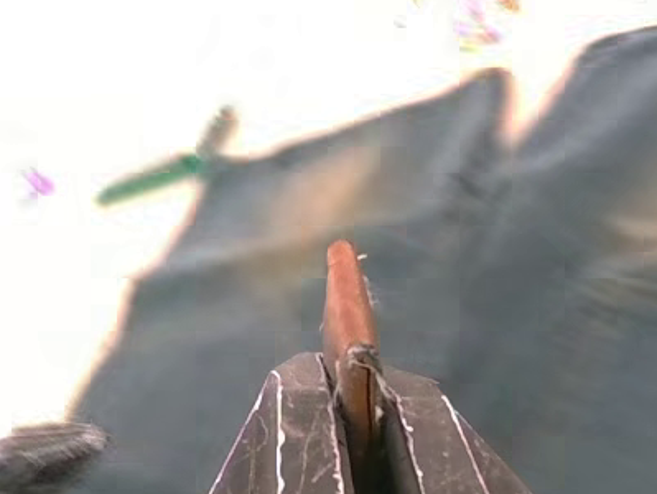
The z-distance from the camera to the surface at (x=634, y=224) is 29.2 cm.
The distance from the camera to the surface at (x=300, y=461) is 6.6 cm.
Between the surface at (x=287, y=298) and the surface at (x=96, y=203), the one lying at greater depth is the surface at (x=96, y=203).
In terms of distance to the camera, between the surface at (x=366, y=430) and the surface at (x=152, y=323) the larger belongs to the surface at (x=152, y=323).
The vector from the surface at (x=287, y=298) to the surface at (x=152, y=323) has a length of 11.2 cm.
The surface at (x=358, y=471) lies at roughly 7.6 cm from the camera.
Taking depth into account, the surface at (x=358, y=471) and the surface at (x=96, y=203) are 70.8 cm apart.
